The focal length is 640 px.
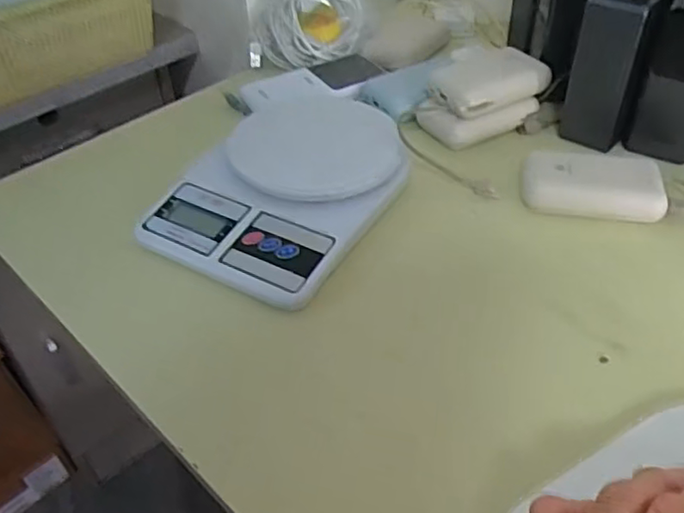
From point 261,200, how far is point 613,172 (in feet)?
0.90

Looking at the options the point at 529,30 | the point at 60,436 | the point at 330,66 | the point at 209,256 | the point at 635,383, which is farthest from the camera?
the point at 60,436

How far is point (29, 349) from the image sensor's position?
92.7cm

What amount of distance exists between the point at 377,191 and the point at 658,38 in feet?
0.82

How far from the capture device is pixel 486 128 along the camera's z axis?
572 mm

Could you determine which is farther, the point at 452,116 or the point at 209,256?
the point at 452,116

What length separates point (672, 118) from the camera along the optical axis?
534 mm

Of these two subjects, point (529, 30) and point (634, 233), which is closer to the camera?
point (634, 233)

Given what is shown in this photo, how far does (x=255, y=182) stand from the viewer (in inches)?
20.10

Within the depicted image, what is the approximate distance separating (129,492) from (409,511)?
0.75 meters

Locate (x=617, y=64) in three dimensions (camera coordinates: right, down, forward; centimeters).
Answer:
(22.1, -15.4, 51.6)

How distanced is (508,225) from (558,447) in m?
0.20

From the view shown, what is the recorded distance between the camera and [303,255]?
45.7cm

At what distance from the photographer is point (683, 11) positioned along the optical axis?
1.589 ft

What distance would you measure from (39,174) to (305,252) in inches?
12.63

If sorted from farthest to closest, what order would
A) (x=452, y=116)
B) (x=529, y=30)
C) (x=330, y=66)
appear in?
(x=330, y=66), (x=529, y=30), (x=452, y=116)

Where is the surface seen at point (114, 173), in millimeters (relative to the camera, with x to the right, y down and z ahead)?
(-238, -87, 672)

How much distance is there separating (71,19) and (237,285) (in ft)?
1.47

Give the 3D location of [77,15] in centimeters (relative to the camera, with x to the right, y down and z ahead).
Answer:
(-29.8, -27.1, 72.6)

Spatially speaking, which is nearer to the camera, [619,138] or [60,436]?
[619,138]

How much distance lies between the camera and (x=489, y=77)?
57.1 centimetres

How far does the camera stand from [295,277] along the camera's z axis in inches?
17.51

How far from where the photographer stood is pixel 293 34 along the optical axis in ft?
2.25
